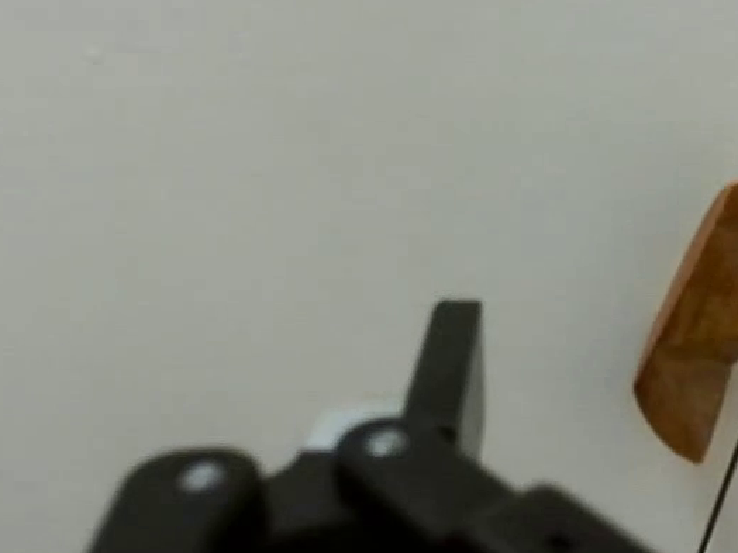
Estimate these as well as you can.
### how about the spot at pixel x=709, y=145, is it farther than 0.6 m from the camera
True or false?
False.

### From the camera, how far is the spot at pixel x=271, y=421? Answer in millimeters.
298 mm.

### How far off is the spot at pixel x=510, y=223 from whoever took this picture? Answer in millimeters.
270 mm.

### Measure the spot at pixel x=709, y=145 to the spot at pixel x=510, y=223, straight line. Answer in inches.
2.2 in.

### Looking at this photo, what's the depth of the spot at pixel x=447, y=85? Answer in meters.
0.268 m.

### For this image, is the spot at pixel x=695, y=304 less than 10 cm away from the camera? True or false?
False.

